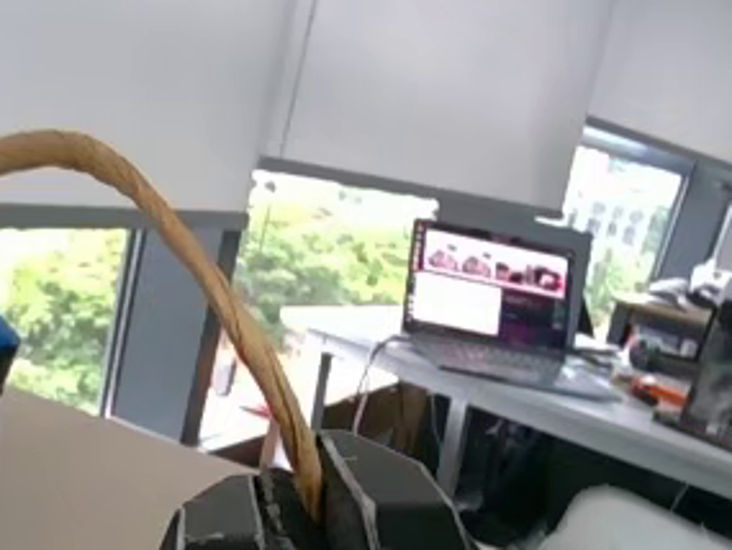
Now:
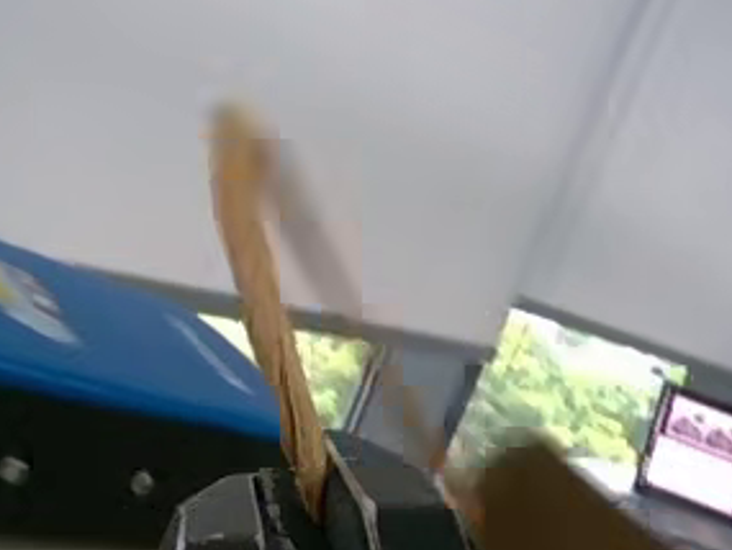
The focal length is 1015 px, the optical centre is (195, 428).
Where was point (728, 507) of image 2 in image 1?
[491, 328]
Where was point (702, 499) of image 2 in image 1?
[467, 325]
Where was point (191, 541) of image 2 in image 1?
on the gripper
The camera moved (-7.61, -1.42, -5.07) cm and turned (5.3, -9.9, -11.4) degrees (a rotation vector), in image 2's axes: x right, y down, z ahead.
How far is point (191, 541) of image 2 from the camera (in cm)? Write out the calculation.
Same point in image 1: it moves with the camera, so can't triangulate
Estimated depth ≈ 7.2 cm
